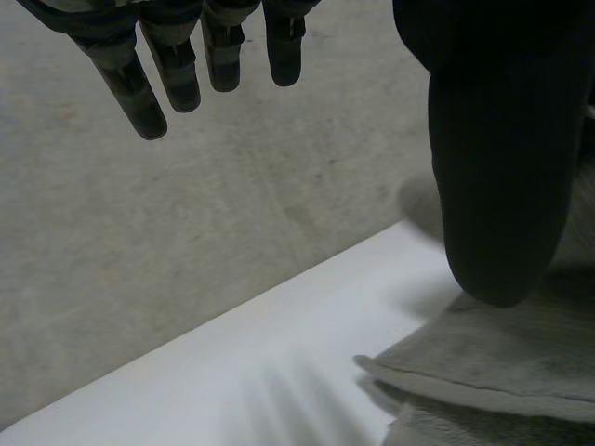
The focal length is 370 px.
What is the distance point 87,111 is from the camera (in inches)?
22.78

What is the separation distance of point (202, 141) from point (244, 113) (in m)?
0.092

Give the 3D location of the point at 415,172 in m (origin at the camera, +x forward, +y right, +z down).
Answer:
(0.758, 0.243, -0.112)

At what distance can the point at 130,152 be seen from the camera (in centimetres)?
59.9

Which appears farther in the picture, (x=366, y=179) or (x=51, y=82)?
(x=366, y=179)

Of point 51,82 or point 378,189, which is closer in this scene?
point 51,82

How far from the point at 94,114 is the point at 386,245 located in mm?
525

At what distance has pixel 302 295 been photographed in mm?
567

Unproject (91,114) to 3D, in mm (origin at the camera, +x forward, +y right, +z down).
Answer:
(580, -331, -179)

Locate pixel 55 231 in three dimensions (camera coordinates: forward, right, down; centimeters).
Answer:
(57.0, -38.3, 0.9)

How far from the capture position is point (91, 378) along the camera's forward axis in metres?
0.587

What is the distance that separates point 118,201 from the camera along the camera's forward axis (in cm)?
59.5

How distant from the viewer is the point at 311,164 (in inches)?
27.20

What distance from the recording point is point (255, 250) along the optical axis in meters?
0.663

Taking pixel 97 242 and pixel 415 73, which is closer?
pixel 97 242

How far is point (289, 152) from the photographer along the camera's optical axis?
2.223 ft

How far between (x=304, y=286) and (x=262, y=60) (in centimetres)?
40.9

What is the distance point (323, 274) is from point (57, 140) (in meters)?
0.475

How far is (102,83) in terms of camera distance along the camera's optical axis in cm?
58.3

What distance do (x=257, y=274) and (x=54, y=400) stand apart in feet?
1.233

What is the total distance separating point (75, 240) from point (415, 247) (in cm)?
53.1
